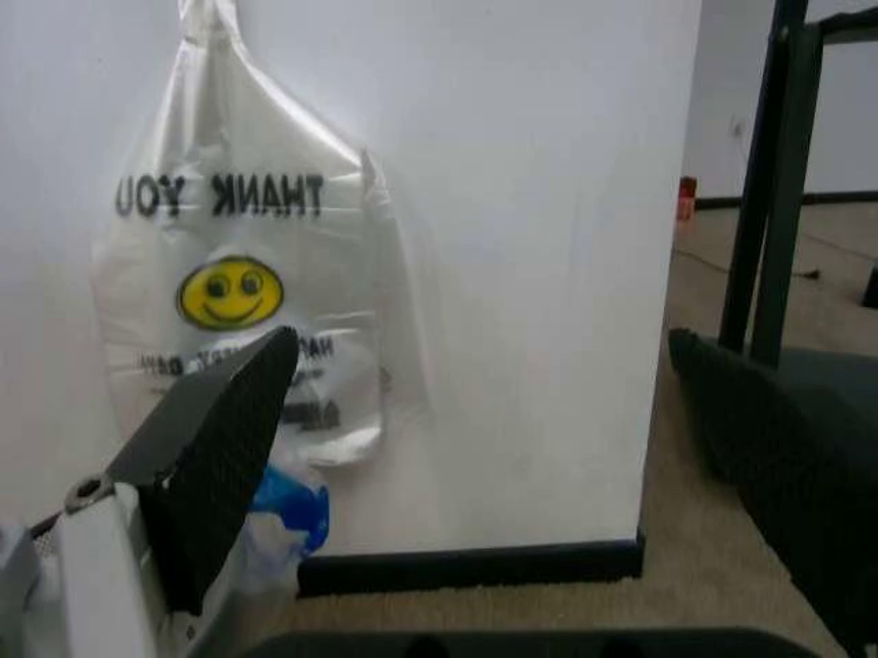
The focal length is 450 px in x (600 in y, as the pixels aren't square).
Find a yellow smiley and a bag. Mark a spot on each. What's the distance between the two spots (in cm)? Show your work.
Yellow smiley: at (236, 291), depth ≈ 51.0 cm
Bag: at (236, 233), depth ≈ 50.2 cm
Difference in the image plane ≈ 4.9 cm
Depth difference = 51.0 - 50.2 = 0.8 cm
Distance = √(difference in the image plane² + depth difference²) = √(4.9² + 0.8²) = 5.0 cm
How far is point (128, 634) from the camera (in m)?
0.053
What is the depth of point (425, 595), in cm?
65.0
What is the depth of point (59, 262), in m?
0.523
